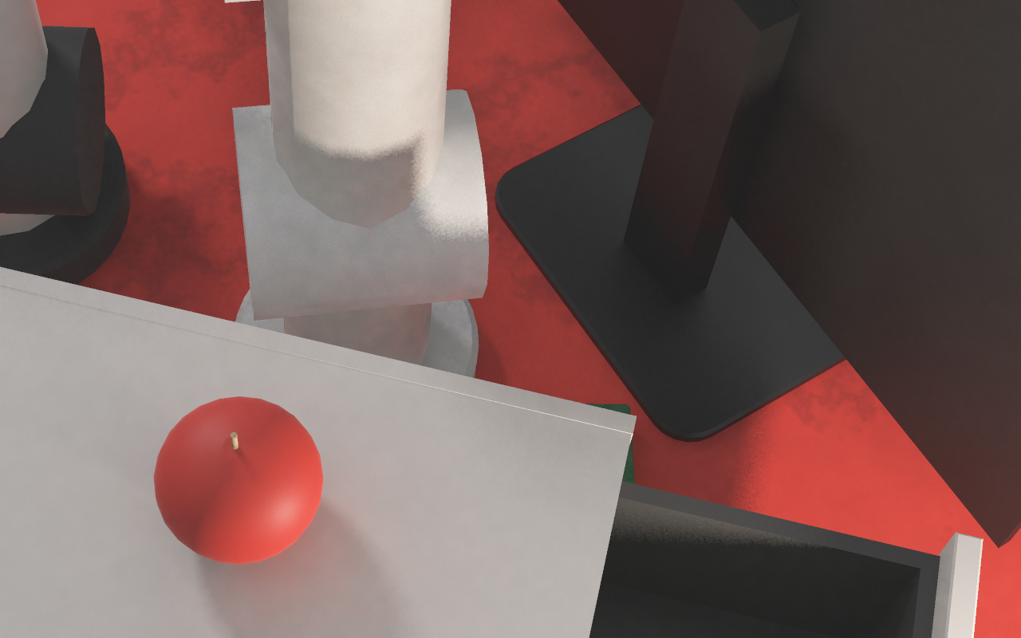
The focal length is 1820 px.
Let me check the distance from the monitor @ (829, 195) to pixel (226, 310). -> 378mm
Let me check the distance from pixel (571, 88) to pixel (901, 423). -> 347mm
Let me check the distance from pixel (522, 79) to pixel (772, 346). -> 253mm
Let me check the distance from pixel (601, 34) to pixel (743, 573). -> 394mm
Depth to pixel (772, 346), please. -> 1116mm
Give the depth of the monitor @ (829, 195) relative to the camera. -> 957mm
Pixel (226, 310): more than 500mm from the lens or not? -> Yes
